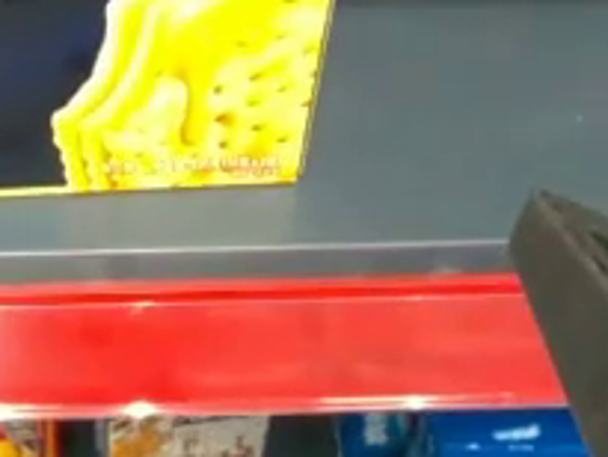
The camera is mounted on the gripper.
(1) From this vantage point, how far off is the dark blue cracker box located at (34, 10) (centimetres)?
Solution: 24.5 centimetres
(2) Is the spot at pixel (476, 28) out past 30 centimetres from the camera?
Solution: Yes
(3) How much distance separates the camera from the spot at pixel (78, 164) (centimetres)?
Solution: 28.3 centimetres
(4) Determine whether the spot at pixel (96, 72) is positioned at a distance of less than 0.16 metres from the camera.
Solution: No
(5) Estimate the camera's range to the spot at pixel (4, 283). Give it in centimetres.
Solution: 26.9 centimetres
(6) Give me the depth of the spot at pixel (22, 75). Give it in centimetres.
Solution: 25.7 centimetres
